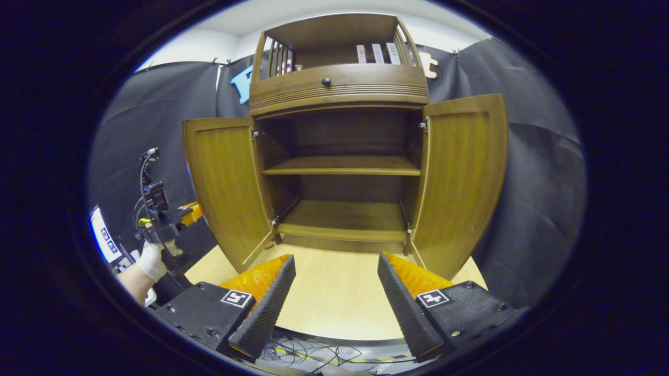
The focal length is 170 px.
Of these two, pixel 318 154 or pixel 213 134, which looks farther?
pixel 318 154

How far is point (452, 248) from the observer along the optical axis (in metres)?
0.27

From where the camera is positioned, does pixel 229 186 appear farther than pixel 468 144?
Yes

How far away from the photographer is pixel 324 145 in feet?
2.66

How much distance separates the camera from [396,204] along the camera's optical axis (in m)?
0.85

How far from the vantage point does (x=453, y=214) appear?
0.947ft

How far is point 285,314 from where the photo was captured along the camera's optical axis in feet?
1.17

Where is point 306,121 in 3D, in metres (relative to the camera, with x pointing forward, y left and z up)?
(0.769, 0.152, 0.407)

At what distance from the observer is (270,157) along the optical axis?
23.81 inches

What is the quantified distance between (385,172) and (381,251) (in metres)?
0.39

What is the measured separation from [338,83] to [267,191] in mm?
492

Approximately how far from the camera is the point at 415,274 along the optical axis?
0.10 m

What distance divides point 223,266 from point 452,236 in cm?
81.6

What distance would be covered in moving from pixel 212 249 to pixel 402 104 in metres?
1.04

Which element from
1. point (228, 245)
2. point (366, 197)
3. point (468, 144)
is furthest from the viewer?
point (366, 197)

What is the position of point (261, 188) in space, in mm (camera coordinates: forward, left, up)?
(560, 268, 13)

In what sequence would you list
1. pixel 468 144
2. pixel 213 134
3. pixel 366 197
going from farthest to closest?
pixel 366 197, pixel 213 134, pixel 468 144

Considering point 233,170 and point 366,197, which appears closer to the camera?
point 233,170

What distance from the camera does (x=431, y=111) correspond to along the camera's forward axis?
323 mm

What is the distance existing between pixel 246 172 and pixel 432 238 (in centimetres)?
59.7

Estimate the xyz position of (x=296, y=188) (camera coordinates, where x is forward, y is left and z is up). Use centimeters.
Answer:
(89.9, 21.6, 2.3)

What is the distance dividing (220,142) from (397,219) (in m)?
0.74

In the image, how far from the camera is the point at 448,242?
298 mm
